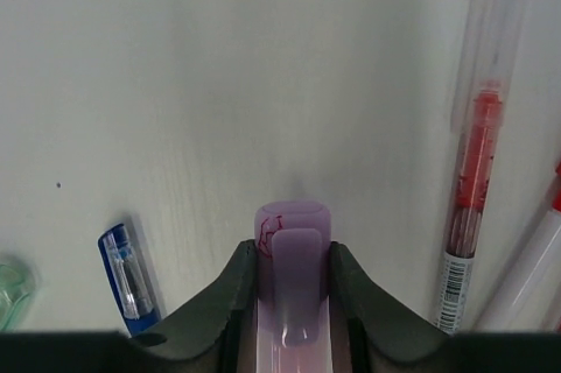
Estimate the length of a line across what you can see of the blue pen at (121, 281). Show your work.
Physical size ≈ 1.2 cm
Edges: (111, 285), (141, 274)
Apparent size = √((141 − 111)² + (285 − 274)²) = 32 px
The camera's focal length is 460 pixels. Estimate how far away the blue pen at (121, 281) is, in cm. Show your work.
Distance from the camera = focal length × physical size ÷ apparent size = 460 × 1.2 ÷ 32 = 17.2 cm
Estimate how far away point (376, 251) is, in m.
0.163
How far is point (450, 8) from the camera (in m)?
0.142
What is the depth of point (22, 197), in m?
0.171
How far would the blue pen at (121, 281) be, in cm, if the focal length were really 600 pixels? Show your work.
Distance from the camera = focal length × physical size ÷ apparent size = 600 × 1.2 ÷ 32 = 22.5 cm
